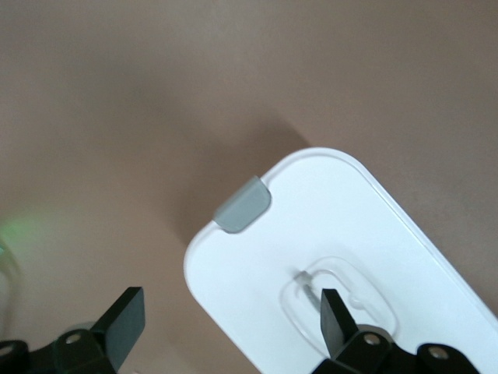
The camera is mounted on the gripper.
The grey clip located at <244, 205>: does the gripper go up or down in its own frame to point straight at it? up
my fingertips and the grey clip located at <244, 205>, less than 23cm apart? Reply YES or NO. YES
